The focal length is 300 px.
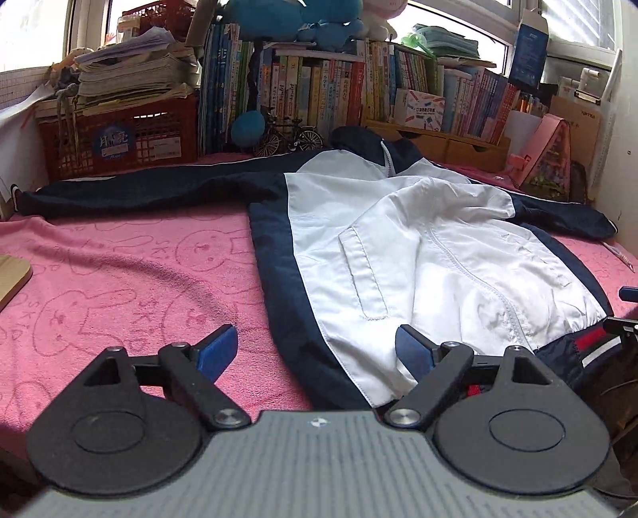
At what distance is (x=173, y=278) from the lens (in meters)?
0.228

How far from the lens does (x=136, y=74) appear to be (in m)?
0.379

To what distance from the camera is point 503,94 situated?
0.666 meters

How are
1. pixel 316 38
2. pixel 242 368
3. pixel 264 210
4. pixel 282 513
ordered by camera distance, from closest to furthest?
1. pixel 282 513
2. pixel 242 368
3. pixel 264 210
4. pixel 316 38

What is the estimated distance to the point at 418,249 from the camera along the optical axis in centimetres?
27.7

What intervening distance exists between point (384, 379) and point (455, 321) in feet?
0.244

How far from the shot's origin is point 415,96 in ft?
1.972

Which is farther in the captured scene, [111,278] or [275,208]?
[275,208]

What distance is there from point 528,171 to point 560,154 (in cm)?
11.7

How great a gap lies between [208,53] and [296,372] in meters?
0.573

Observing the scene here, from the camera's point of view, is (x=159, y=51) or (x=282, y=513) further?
(x=159, y=51)

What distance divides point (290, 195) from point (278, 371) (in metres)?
0.242

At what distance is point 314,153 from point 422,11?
2.193 feet

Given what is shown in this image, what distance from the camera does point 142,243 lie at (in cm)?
27.3

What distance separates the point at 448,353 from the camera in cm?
9.0

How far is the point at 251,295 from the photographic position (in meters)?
0.229

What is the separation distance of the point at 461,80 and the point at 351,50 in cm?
30.1

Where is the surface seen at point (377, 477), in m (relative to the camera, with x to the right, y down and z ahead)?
(0.010, 0.039, 0.042)

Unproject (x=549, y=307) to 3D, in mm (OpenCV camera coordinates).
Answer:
(220, 47, 220)

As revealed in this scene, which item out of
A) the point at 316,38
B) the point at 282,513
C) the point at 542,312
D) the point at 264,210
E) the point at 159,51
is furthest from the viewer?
the point at 316,38

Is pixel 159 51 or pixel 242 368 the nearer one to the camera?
pixel 242 368

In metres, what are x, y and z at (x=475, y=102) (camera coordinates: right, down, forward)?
(0.437, -0.435, 0.666)

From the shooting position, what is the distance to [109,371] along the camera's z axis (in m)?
0.074
